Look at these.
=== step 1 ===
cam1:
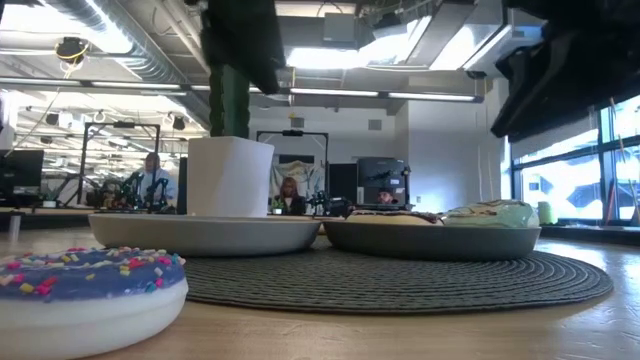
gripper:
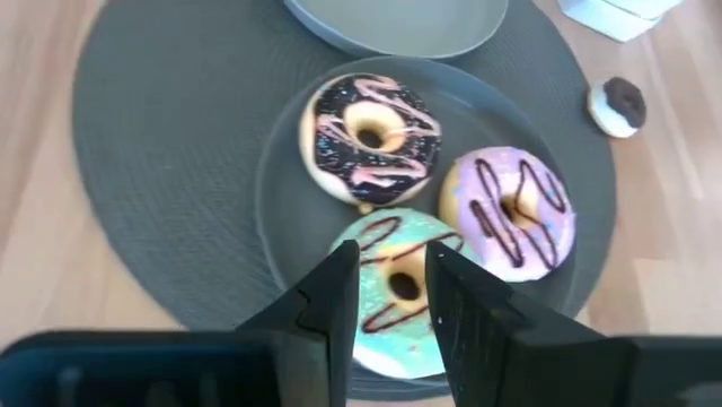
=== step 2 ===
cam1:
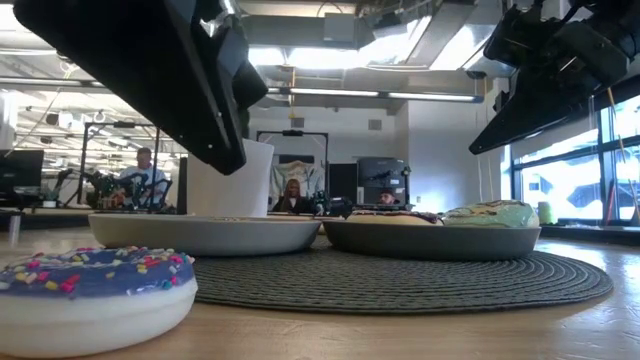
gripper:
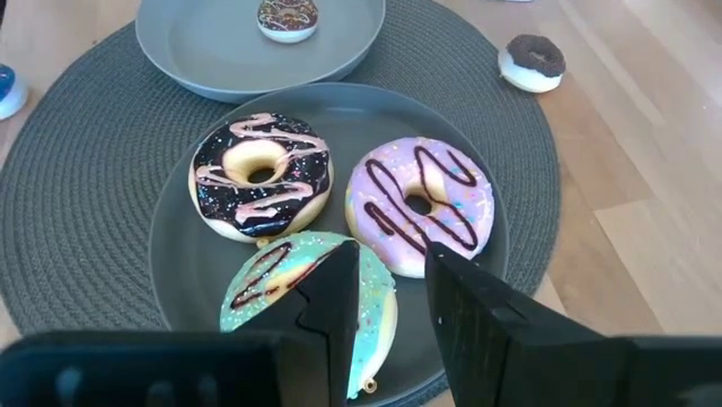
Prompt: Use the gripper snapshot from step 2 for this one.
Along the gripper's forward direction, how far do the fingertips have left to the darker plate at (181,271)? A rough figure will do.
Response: About 8 cm.

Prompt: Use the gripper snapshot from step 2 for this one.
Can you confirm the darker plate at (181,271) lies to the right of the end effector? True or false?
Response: False

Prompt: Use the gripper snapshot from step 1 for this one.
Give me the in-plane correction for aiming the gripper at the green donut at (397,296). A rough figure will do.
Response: That's 1 cm right and 4 cm down.

